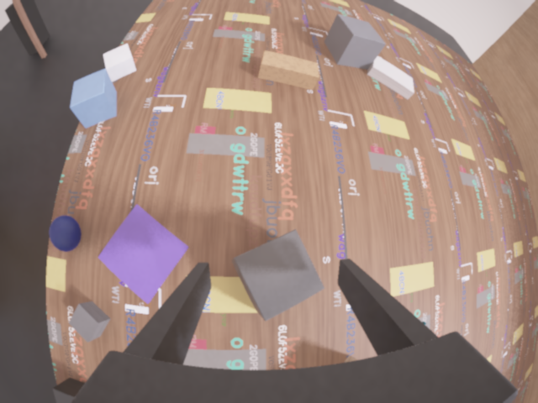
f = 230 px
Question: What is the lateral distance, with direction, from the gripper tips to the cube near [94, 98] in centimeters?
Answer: Left 18.0 cm

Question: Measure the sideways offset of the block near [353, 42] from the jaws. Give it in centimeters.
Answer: Right 12.0 cm

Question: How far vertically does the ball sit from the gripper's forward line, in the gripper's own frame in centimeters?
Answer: Up 1.7 cm

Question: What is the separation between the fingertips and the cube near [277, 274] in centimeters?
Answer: 1.5 cm

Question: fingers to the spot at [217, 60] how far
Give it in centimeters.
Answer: 27.2 cm

